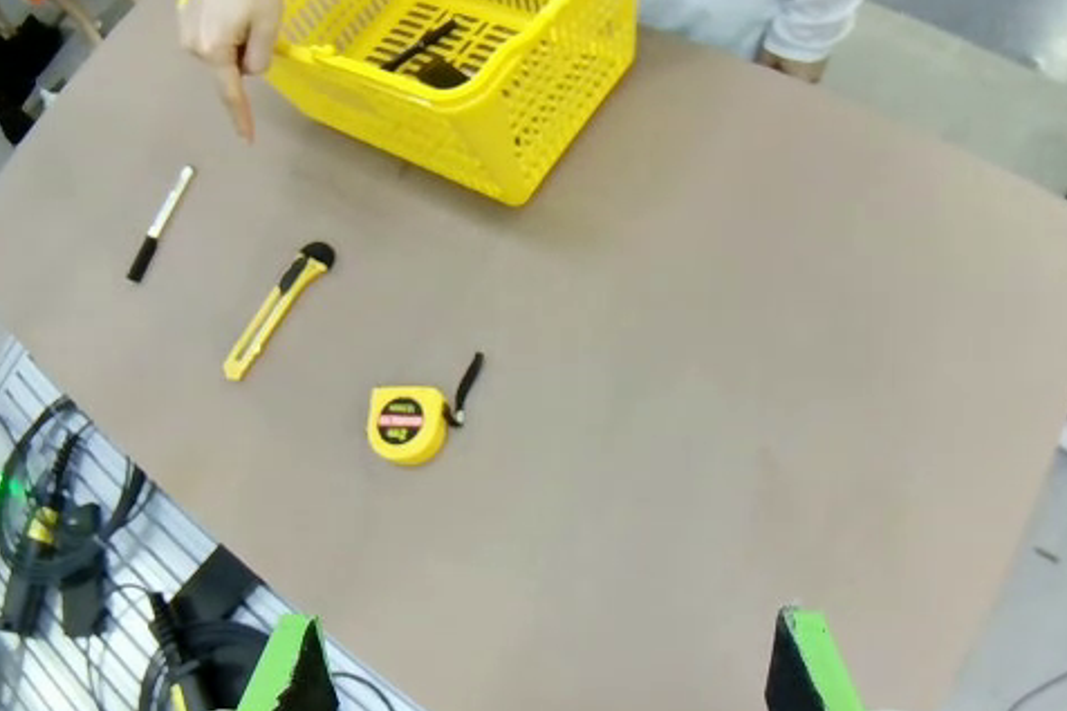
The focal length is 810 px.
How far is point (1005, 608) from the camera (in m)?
1.280
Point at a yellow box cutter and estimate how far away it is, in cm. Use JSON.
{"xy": [314, 256], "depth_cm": 69.5}
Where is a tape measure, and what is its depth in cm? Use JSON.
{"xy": [411, 418], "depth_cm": 60.3}
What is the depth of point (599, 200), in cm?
66.1
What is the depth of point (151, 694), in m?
0.728
